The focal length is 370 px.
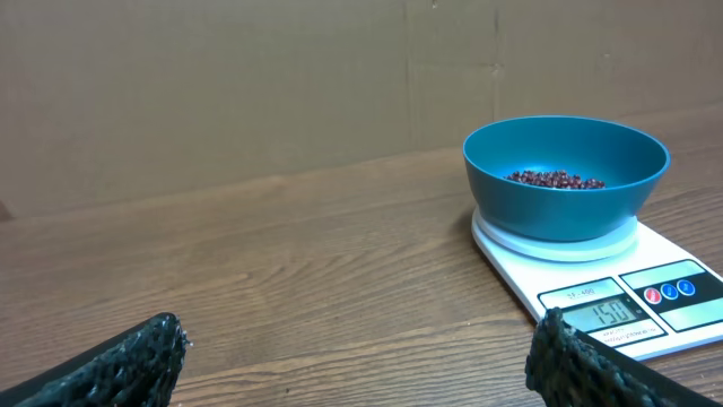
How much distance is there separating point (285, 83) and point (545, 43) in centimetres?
41.4

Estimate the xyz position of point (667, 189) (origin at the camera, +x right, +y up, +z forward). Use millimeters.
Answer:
(364, 19, 435)

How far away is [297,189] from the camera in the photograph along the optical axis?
1.829 ft

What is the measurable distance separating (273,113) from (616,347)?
1.665 feet

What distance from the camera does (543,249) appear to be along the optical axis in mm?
315

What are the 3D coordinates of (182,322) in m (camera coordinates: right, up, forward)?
(-0.171, -0.111, 0.343)

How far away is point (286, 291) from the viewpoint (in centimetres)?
36.4

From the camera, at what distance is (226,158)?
0.59 meters

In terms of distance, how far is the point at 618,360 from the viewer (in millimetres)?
69

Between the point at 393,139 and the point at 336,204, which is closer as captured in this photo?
the point at 336,204

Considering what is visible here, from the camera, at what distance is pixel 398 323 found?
311 mm

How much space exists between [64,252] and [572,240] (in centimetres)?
59.6

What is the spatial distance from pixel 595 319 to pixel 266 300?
0.28 metres

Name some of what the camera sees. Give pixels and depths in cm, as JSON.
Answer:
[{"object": "display", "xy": [608, 313], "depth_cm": 27.4}]

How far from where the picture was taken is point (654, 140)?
0.32 meters

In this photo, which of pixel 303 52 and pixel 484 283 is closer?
pixel 484 283

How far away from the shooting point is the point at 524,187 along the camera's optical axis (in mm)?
285

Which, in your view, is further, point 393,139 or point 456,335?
point 393,139
